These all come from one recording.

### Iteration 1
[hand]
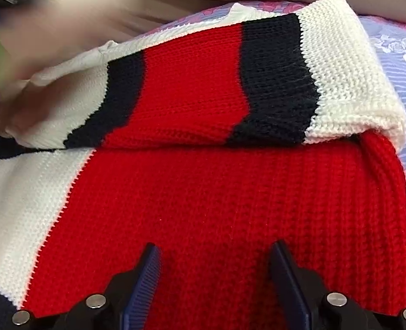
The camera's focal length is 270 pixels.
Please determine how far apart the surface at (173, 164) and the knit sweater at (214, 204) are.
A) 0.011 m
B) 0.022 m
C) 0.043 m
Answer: C

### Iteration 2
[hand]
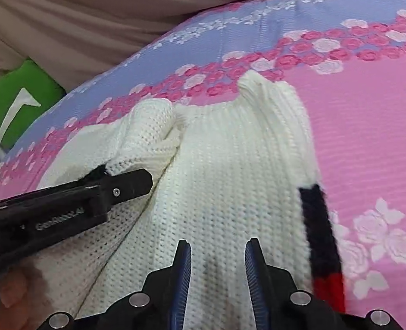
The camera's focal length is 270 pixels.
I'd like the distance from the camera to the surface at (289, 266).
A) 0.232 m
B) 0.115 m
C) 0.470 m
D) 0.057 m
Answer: B
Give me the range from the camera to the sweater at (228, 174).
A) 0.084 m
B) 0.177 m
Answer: B
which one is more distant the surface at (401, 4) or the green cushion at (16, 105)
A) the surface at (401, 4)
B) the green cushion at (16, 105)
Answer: B
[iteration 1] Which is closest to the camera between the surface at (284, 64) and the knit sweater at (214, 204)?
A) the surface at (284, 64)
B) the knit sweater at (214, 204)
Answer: B
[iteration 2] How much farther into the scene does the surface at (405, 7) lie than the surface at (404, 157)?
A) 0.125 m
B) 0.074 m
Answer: A
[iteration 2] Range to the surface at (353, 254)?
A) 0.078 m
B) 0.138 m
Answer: B
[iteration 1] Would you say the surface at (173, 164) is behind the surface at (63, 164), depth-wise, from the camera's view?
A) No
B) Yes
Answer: A
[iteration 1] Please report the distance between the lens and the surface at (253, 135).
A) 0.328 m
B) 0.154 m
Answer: B
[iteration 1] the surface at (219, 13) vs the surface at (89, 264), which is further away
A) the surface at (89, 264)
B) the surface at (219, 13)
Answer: B
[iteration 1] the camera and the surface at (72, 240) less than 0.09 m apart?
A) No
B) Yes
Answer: A
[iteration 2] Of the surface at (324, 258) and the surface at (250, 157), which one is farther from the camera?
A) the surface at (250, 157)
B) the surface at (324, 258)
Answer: A
